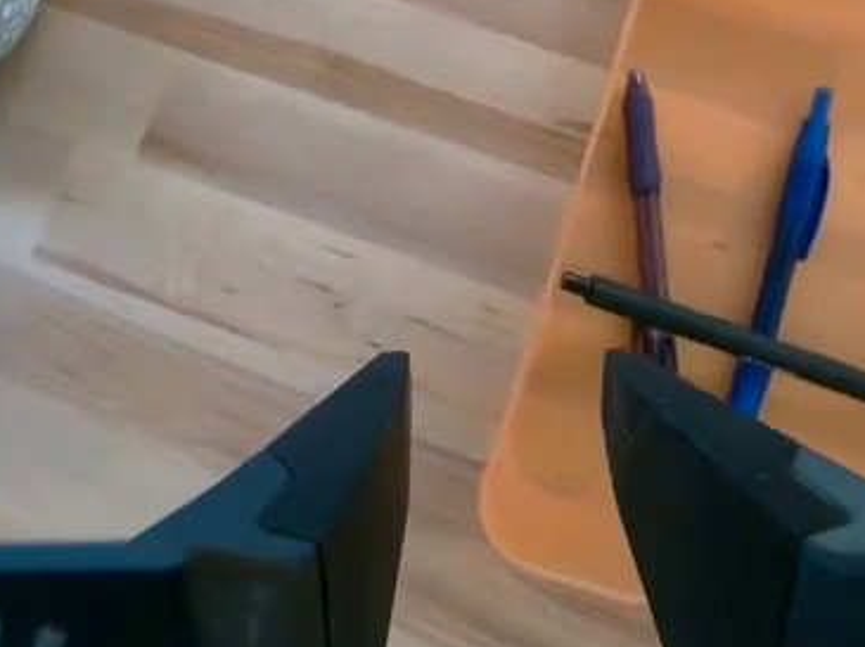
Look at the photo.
To put the orange bin at (572, 463) where the blue pen at (797, 214) is, should it go right or left in the photo?
a: right
b: left
Answer: a
which direction should the gripper slide sideways so it gets farther from the black pen at (761, 356)?
a: left
b: right
Answer: a
To come in line with the stationary gripper, must the purple pen at (643, 205) move to the left?
a: No
b: Yes
Answer: b
To drag the blue pen at (797, 214) across to the orange bin at (572, 463), does it go up or down in the image?
a: down
b: up
Answer: a
Which direction in the image, down or up, should the orange bin at (572, 463) be moved toward the black pen at (761, 356)?
a: up
b: down
Answer: a
